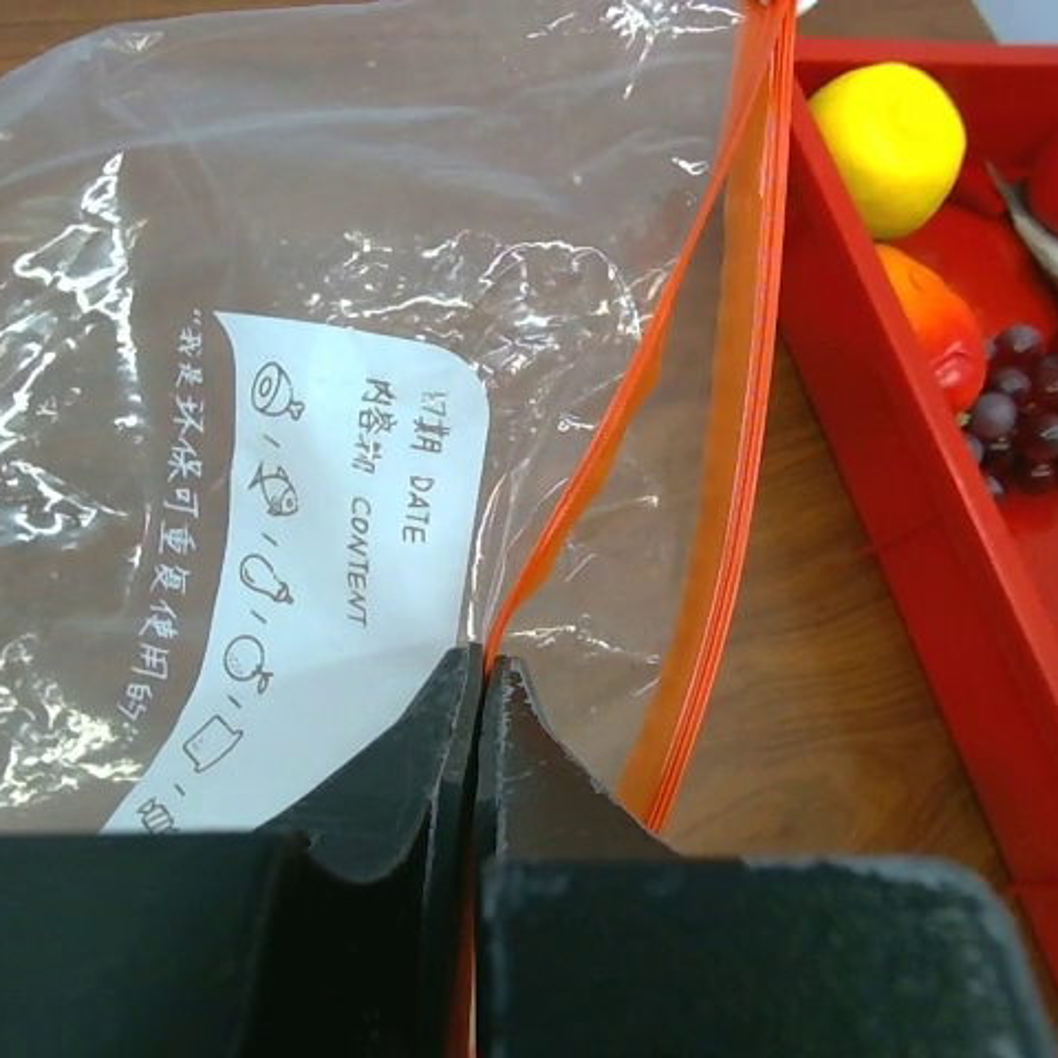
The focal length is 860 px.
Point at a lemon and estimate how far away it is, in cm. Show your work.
Pixel: (889, 122)
Endpoints: (862, 67), (934, 211)
Span in pixels = √((934 − 862)² + (211 − 67)²) = 161 px
True span ≈ 6.9 cm
Depth = focal length × true span / span in pixels = 860 × 6.9 / 161 = 36.9 cm
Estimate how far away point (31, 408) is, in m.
0.20
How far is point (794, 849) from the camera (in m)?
0.33
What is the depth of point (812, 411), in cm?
40.5
